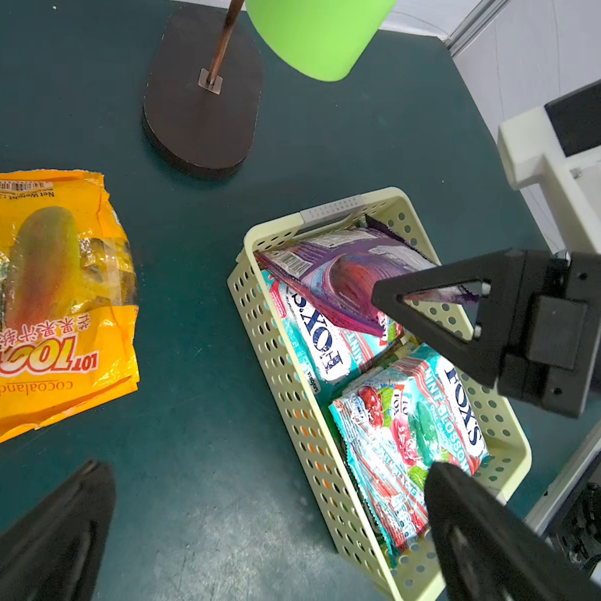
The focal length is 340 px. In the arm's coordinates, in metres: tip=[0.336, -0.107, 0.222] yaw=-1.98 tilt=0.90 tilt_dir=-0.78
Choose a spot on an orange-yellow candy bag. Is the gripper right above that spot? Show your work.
Orange-yellow candy bag: pixel (0, 330)
Where the gripper would land: (163, 444)
Offset right in the picture: about -0.115 m
Offset up in the picture: about 0.069 m
Picture right, in the arm's axes = (cos(yaw), sin(yaw)) = (cos(-1.98), sin(-1.98)) = (-0.398, -0.917)
Picture up, in the arm's axes = (-sin(yaw), cos(yaw)) = (0.917, -0.398)
Move = offset right * picture right + offset up * picture up = -0.115 * (-0.398, -0.917) + 0.069 * (0.917, -0.398) = (0.109, 0.078) m
New position = tip + move = (0.336, -0.107) + (0.109, 0.078) = (0.445, -0.029) m
Length of the move = sqrt(0.109^2 + 0.078^2) = 0.134 m
Lined up (within 0.02 m)? 0.134 >= 0.02, so no
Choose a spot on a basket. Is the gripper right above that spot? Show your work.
Basket: pixel (420, 581)
Where the gripper would land: (163, 444)
Offset right in the picture: about 0.187 m
Offset up in the picture: about -0.091 m
Picture right, in the arm's axes = (cos(yaw), sin(yaw)) = (cos(-1.98), sin(-1.98)) = (-0.398, -0.917)
Picture up, in the arm's axes = (-sin(yaw), cos(yaw)) = (0.917, -0.398)
Move = offset right * picture right + offset up * picture up = 0.187 * (-0.398, -0.917) + (-0.091) * (0.917, -0.398) = (-0.158, -0.135) m
New position = tip + move = (0.336, -0.107) + (-0.158, -0.135) = (0.178, -0.242) m
Length of the move = sqrt((-0.158)^2 + (-0.135)^2) = 0.208 m
Lined up (within 0.02 m)? 0.208 >= 0.02, so no
